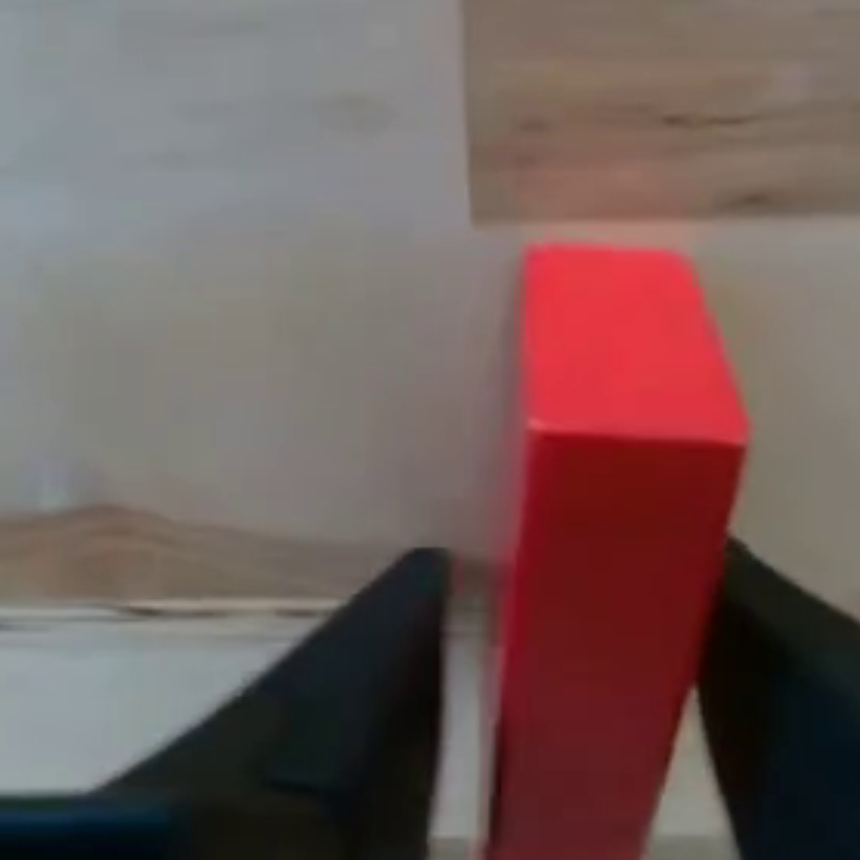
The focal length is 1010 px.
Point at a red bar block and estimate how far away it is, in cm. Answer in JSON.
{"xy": [626, 375], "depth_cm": 7.2}
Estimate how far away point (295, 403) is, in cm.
9.8
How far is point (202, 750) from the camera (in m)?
0.065
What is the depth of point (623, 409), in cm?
6.9
